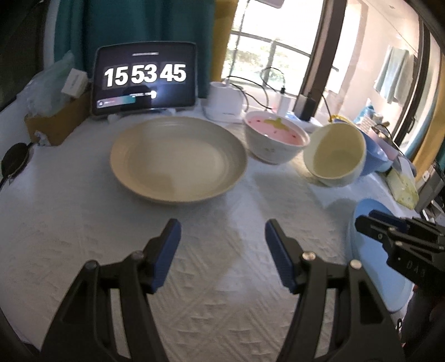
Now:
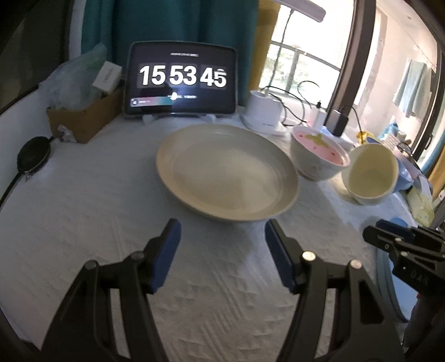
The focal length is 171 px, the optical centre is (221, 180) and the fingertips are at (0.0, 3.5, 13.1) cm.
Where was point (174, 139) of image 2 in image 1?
[128, 135]
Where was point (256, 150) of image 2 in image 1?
[210, 138]
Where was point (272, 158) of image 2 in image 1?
[225, 144]
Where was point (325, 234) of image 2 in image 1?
[280, 217]
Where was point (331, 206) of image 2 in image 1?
[289, 189]
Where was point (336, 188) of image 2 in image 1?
[298, 171]
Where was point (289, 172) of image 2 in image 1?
[240, 156]
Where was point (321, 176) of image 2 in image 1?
[278, 158]
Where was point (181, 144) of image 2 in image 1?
[134, 139]
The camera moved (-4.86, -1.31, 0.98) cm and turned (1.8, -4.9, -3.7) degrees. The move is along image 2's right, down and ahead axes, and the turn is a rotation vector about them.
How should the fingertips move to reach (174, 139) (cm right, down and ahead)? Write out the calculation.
Match in image 1: (128, 135)
Lens distortion: too large to triangulate
Depth ≈ 24.0 cm
Right of the camera ≈ -6.9 cm
Down from the camera ≈ -5.9 cm
From the fingertips = (right, down, depth) - fingertips = (-6.9, -5.9, 24.0) - (0.0, 3.5, 13.1) = (-6.9, -9.4, 10.9) cm
Between the fingers? no
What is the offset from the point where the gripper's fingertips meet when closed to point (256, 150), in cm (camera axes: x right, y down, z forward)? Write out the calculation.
Match in image 1: (210, 138)
Lens distortion: small
Corrected for the turn = (210, 138) rotated by (-1.8, 4.9, 3.7) degrees = (227, 144)
Disparity in x = 227 - 256 = -29 px
Pixels from centre = 227 - 221 = 6 px
Depth = (focal length × move right - pixels from centre × move ahead) / disparity = (171 × (-4.86) - 6 × 0.98) / (-29) = (-831.06 - 5.88) / (-29) = -836.94 / (-29) = 28.9 cm
Right of the camera ≈ 6.2 cm
Down from the camera ≈ -5.1 cm
From the fingertips = (right, down, depth) - fingertips = (6.2, -5.1, 28.9) - (0.0, 3.5, 13.1) = (6.2, -8.6, 15.8) cm
Between the fingers? no
